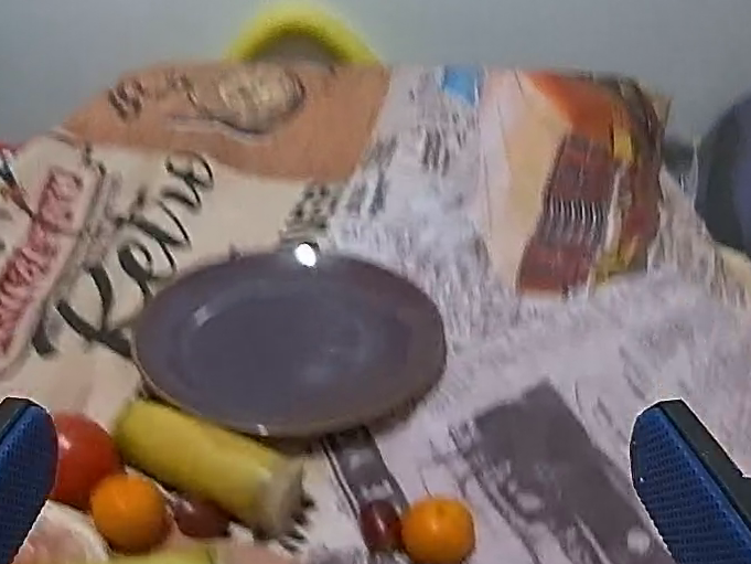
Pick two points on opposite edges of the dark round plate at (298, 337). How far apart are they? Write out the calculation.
Physical size: about 19.1 cm
Edges: (141, 372), (438, 314)
Apparent size = sqrt((438 - 141)^2 + (372 - 314)^2) = 303 px
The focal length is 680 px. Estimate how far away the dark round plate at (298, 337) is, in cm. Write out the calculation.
Distance from the camera = focal length * physical size / apparent size = 680 * 19.1 / 303 = 42.9 cm
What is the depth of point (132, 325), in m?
0.445
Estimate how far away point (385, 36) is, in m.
1.477
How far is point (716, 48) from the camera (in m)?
1.386
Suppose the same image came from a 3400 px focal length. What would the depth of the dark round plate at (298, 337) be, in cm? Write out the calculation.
Distance from the camera = focal length * physical size / apparent size = 3400 * 19.1 / 303 = 214.3 cm
